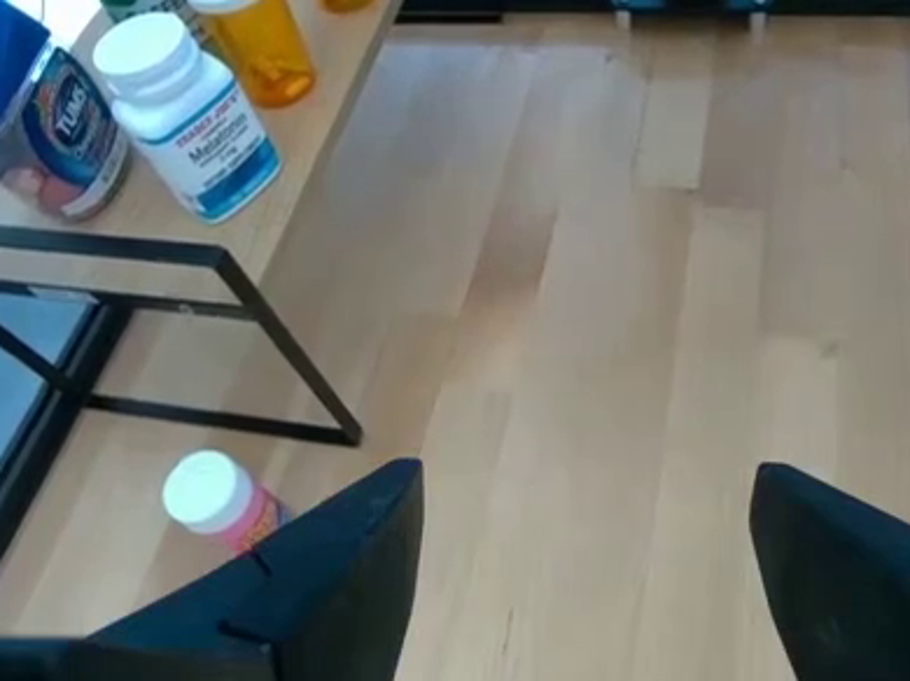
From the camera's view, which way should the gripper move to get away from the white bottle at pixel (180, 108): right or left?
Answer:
right
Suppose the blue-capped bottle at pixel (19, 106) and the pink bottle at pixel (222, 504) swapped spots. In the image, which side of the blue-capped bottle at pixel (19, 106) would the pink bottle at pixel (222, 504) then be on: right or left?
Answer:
left
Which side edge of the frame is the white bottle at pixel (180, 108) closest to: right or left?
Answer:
left
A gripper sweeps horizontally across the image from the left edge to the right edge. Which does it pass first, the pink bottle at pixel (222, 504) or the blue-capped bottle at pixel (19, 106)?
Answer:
the blue-capped bottle
